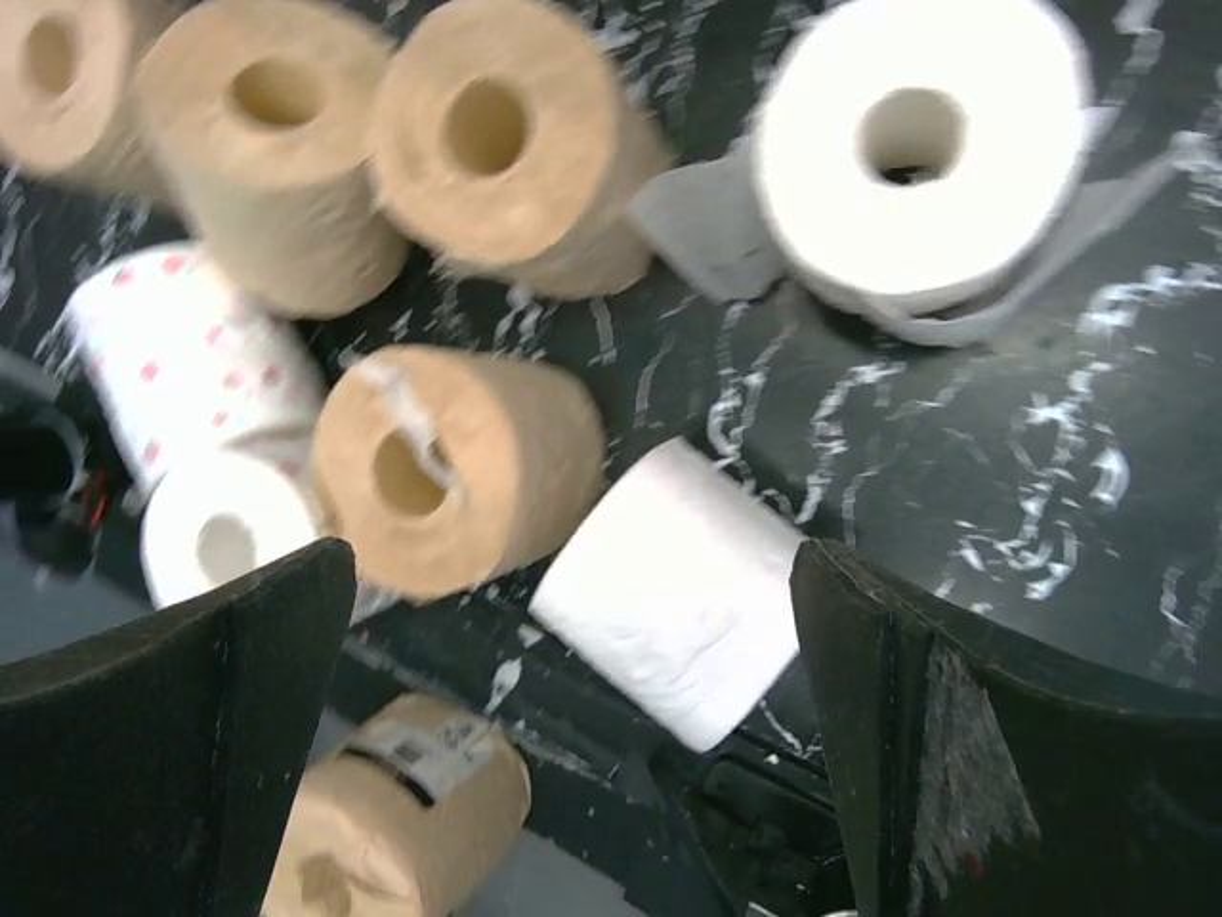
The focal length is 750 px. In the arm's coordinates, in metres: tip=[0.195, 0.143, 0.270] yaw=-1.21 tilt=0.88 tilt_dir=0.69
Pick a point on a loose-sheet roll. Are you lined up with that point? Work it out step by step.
Loose-sheet roll: at (455, 459)
Where the gripper would land if it went straight down: (762, 470)
Error right in the image ≈ -0.114 m
Error up in the image ≈ 0.008 m
Image right, in the arm's axes = (cos(yaw), sin(yaw)) = (cos(-1.21), sin(-1.21)) = (0.353, -0.936)
Image up, in the arm's axes = (-sin(yaw), cos(yaw)) = (0.936, 0.353)
Move = error right * image right + error up * image up = -0.114 * (0.353, -0.936) + 0.008 * (0.936, 0.353) = (-0.033, 0.110) m
Goal = tip + move = (0.195, 0.143) + (-0.033, 0.110) = (0.162, 0.253) m
Length of the move = sqrt((-0.033)^2 + 0.110^2) = 0.115 m
Lined up (within 0.02 m)? 0.115 >= 0.02, so no
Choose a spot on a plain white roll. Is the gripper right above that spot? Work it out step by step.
Plain white roll: at (969, 90)
Where the gripper would land if it went straight down: (762, 470)
Error right in the image ≈ 0.084 m
Error up in the image ≈ 0.139 m
Image right, in the arm's axes = (cos(yaw), sin(yaw)) = (cos(-1.21), sin(-1.21)) = (0.353, -0.936)
Image up, in the arm's axes = (-sin(yaw), cos(yaw)) = (0.936, 0.353)
Move = error right * image right + error up * image up = 0.084 * (0.353, -0.936) + 0.139 * (0.936, 0.353) = (0.160, -0.030) m
Goal = tip + move = (0.195, 0.143) + (0.160, -0.030) = (0.355, 0.113) m
Length of the move = sqrt(0.160^2 + (-0.030)^2) = 0.163 m
Lined up (within 0.02 m)? 0.163 >= 0.02, so no
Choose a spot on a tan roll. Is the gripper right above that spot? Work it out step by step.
Tan roll: at (527, 128)
Where the gripper would land if it went straight down: (762, 470)
Error right in the image ≈ -0.092 m
Error up in the image ≈ 0.151 m
Image right, in the arm's axes = (cos(yaw), sin(yaw)) = (cos(-1.21), sin(-1.21)) = (0.353, -0.936)
Image up, in the arm's axes = (-sin(yaw), cos(yaw)) = (0.936, 0.353)
Move = error right * image right + error up * image up = -0.092 * (0.353, -0.936) + 0.151 * (0.936, 0.353) = (0.109, 0.139) m
Goal = tip + move = (0.195, 0.143) + (0.109, 0.139) = (0.304, 0.282) m
Length of the move = sqrt(0.109^2 + 0.139^2) = 0.177 m
Lined up (within 0.02 m)? 0.177 >= 0.02, so no
